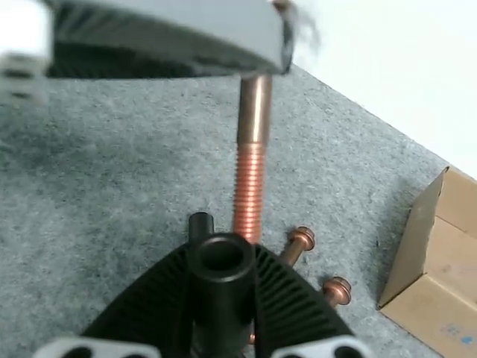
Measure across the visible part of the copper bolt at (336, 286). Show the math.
Actual size ≈ 1.8 cm
Endpoints: (334, 277), (340, 304)
Size in pixels = √((340 − 334)² + (304 − 277)²) = 28 px
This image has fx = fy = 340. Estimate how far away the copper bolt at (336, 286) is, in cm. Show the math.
Depth = focal length × actual size / size in pixels = 340 × 1.8 / 28 = 21.9 cm
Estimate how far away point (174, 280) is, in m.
0.099
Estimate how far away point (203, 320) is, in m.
0.101
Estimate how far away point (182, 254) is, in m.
0.112
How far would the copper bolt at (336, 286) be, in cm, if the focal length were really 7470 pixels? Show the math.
Depth = focal length × actual size / size in pixels = 7470 × 1.8 / 28 = 480.2 cm
